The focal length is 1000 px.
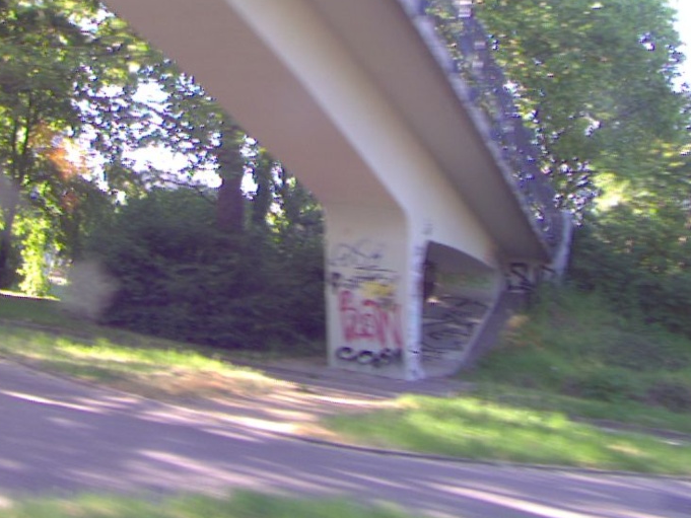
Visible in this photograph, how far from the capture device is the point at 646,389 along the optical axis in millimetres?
20358

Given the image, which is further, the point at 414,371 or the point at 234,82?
the point at 414,371

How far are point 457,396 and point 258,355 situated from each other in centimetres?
410

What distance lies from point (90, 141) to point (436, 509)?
2754cm

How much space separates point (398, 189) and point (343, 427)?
6.66 m

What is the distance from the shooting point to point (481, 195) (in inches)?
853

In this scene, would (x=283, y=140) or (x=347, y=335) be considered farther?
(x=347, y=335)

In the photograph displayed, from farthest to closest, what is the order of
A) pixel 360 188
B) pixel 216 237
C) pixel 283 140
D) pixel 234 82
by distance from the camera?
1. pixel 216 237
2. pixel 360 188
3. pixel 283 140
4. pixel 234 82

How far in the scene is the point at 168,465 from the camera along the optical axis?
324 inches

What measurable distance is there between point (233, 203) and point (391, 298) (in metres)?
5.72

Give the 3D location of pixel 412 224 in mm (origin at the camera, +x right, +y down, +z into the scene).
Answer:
(1164, -582, 18348)

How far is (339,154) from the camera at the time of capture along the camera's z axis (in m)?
15.1

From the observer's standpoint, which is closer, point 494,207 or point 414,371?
point 414,371

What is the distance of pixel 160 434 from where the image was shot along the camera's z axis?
977cm

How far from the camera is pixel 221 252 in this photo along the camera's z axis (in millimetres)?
22885

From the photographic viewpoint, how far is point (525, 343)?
24.1m

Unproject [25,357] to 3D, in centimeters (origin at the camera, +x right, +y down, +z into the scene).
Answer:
(-470, 139, 1425)

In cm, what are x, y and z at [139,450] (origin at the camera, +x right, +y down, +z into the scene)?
(-183, 165, 872)

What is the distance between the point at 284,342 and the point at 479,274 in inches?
243

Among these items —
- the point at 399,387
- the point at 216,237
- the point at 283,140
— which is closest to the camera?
the point at 283,140

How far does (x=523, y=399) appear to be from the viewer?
60.3ft

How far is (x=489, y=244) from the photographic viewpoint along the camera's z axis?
83.7 feet

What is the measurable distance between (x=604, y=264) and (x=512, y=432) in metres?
14.1
